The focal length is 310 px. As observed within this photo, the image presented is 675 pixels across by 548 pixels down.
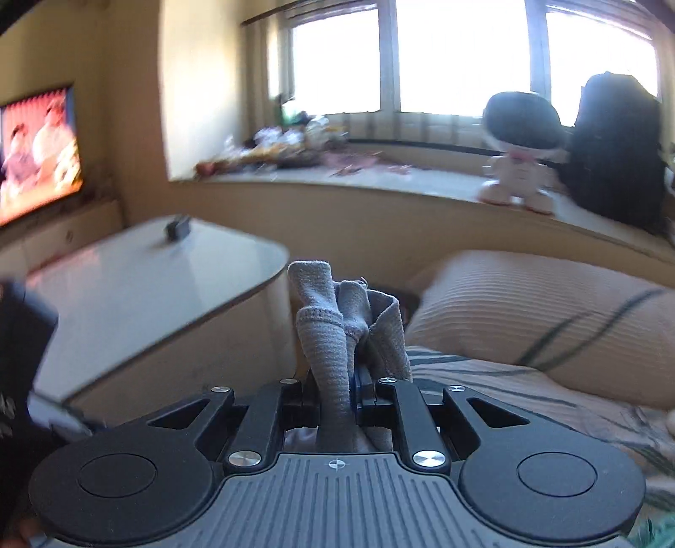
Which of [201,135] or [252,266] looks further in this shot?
[201,135]

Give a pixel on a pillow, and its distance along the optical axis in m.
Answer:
[527, 304], 0.402 m

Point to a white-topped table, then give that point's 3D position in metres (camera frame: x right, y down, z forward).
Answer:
(139, 278), at (-0.379, -0.026, 0.510)

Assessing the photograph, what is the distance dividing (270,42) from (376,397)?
178.7 centimetres

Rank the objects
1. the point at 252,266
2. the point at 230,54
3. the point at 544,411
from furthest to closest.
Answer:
the point at 230,54, the point at 252,266, the point at 544,411

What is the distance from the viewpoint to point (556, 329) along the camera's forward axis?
361mm

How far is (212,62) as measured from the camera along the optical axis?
1.191 metres

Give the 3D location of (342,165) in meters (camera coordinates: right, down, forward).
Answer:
(0.007, -0.449, 1.058)

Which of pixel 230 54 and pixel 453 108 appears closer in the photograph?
pixel 453 108

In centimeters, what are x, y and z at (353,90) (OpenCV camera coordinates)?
(5.8, -90.9, 121.5)

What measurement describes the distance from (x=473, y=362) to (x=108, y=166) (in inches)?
89.05

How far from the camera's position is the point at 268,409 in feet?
0.259

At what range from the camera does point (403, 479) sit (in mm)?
52

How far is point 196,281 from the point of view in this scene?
0.489m

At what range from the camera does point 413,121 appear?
3.708ft

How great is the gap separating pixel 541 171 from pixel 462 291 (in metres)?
0.397

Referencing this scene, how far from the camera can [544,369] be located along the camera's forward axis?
1.151ft

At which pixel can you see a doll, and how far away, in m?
[519, 152], 0.567 m

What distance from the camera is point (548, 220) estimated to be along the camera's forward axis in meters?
0.573

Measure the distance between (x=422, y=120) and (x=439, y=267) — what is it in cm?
79.4
